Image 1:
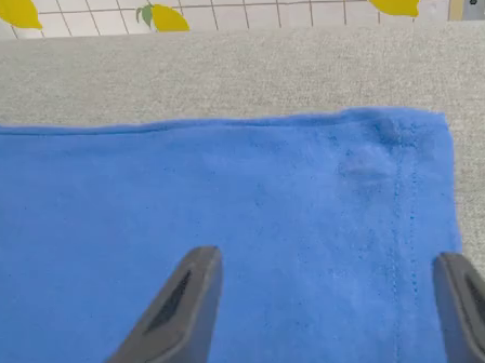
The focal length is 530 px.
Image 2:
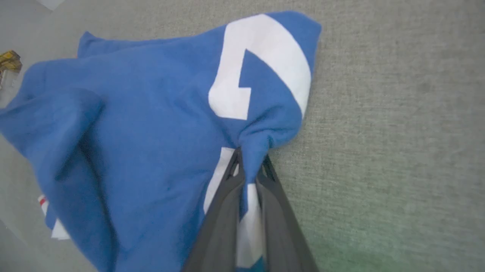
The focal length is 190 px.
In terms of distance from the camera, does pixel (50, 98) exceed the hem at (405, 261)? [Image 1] Yes
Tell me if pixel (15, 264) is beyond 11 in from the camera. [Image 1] No
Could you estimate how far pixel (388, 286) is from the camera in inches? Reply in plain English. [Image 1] I'd say 5.4 in.
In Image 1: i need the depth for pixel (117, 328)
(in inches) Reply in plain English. Approximately 5.6 in.
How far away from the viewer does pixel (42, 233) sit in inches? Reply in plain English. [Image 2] Pixel (42, 233) sits about 7.6 in away.
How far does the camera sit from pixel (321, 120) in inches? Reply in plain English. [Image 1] 7.8 in, roughly.
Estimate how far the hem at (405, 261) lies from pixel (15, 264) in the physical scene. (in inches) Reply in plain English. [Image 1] I get 4.6 in.
